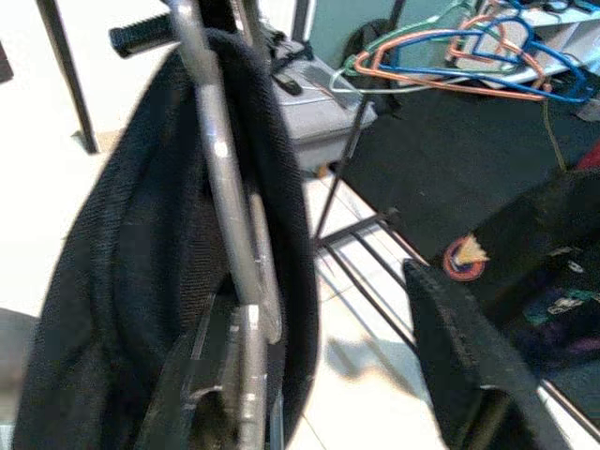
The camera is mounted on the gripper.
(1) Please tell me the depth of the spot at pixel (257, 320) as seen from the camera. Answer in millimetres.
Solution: 88 mm
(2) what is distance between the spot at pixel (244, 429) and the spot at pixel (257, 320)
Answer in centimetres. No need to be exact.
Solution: 2 cm
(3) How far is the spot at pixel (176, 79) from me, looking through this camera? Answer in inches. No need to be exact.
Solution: 4 in
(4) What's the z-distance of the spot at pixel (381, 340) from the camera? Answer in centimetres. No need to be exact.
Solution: 96 cm
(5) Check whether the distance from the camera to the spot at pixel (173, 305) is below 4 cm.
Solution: No
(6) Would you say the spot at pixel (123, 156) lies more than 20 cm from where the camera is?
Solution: No
